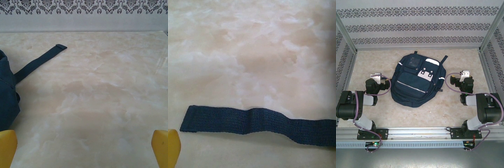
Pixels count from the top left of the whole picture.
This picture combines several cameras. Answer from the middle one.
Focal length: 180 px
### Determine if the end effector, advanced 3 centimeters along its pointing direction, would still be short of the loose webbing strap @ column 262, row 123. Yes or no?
Yes

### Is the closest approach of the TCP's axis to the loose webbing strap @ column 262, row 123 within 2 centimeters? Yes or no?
No

